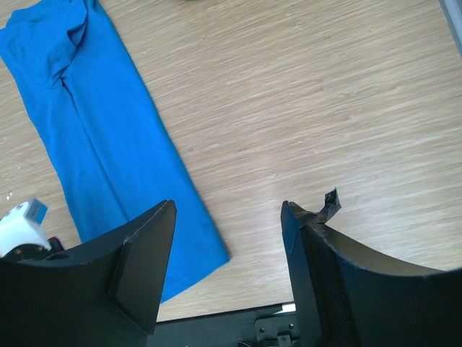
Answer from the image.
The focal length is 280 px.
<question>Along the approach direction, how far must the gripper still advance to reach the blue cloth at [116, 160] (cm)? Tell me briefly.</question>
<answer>To be level with the blue cloth at [116, 160], the gripper must still advance 24 cm.</answer>
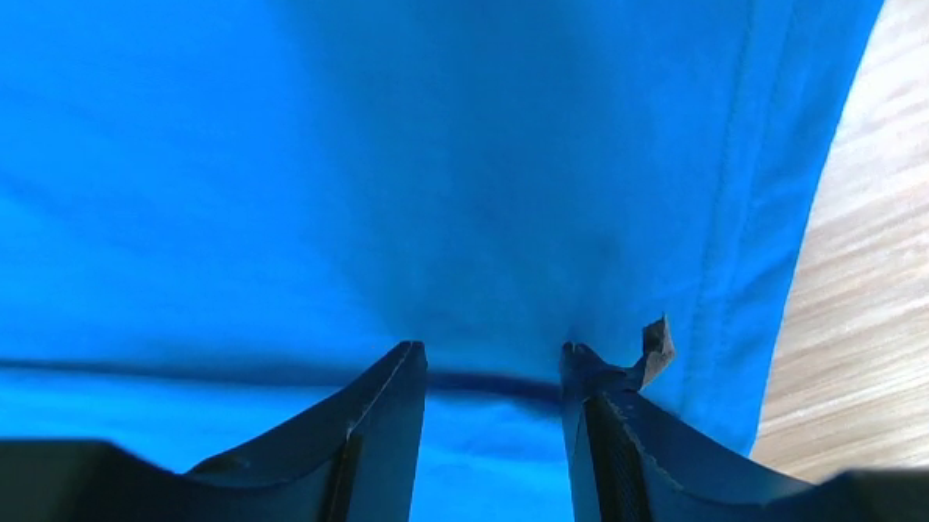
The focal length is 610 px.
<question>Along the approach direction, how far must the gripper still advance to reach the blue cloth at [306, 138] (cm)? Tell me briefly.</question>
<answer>To be level with the blue cloth at [306, 138], the gripper must still advance 3 cm.</answer>
